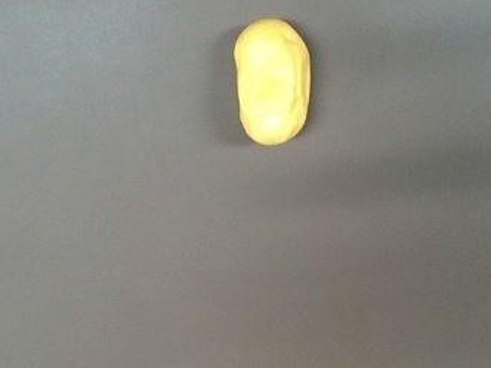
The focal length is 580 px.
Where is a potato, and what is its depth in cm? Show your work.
Position in the image: (275, 82)
Edge pixels: (269, 20), (279, 143)
Span in pixels = sqrt((279 - 269)^2 + (143 - 20)^2) = 123 px
Physical span ≈ 8.9 cm
Distance = focal length * physical span / span in pixels = 580 * 8.9 / 123 = 42.0 cm
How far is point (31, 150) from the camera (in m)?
0.48
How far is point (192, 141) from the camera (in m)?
0.48
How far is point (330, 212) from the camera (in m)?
0.50
